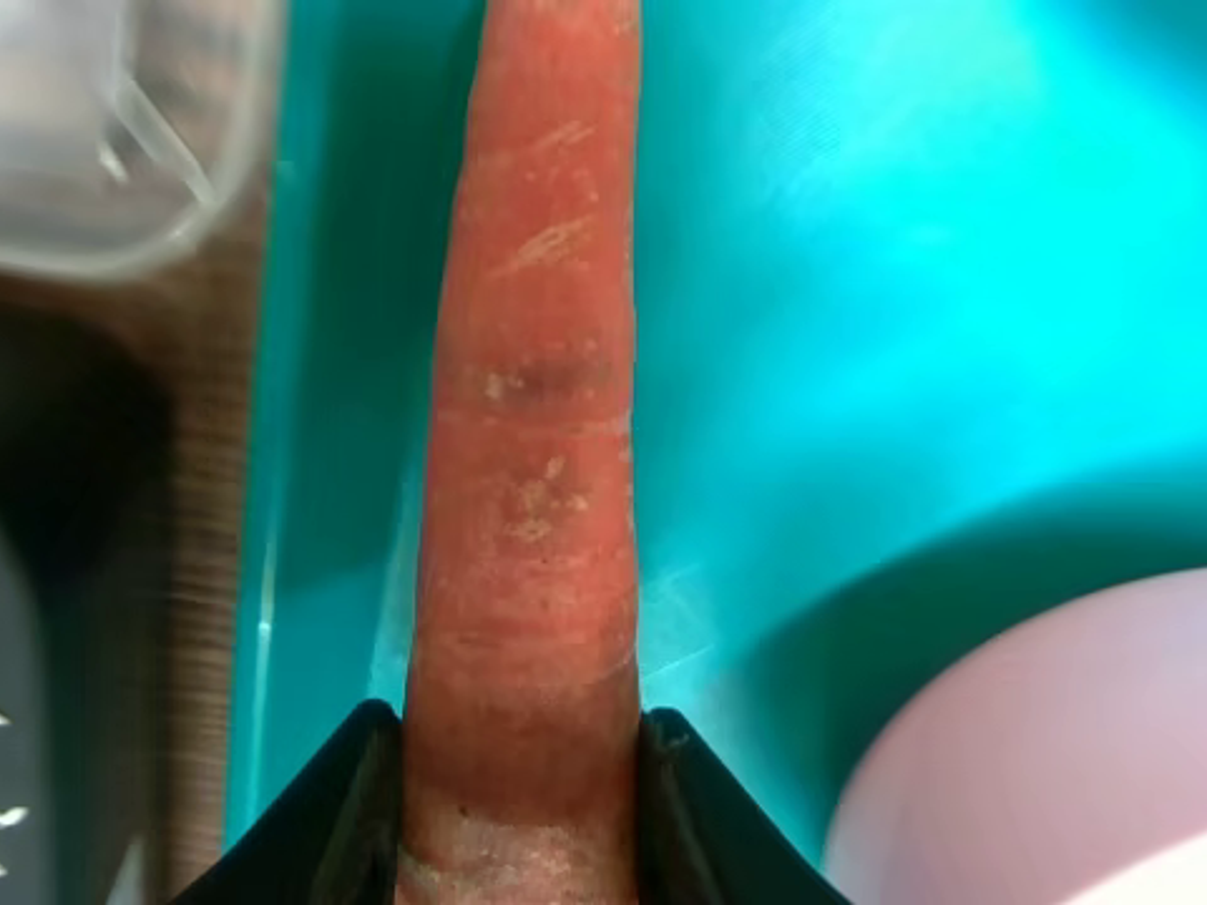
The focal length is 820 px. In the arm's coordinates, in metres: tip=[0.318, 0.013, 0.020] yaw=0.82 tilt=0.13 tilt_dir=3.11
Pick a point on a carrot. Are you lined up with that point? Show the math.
Carrot: at (521, 690)
Spot straight below the gripper: (512, 743)
Error right in the image ≈ 0.003 m
Error up in the image ≈ 0.018 m
Image right, in the arm's axes = (cos(yaw), sin(yaw)) = (cos(0.82), sin(0.82)) = (0.682, 0.731)
Image up, in the arm's axes = (-sin(yaw), cos(yaw)) = (-0.731, 0.682)
Move = error right * image right + error up * image up = 0.003 * (0.682, 0.731) + 0.018 * (-0.731, 0.682) = (-0.011, 0.014) m
Target = tip + move = (0.318, 0.013) + (-0.011, 0.014) = (0.307, 0.027) m
Length of the move = sqrt((-0.011)^2 + 0.014^2) = 0.018 m
Lined up (within 0.02 m)? 0.018 < 0.02, so yes
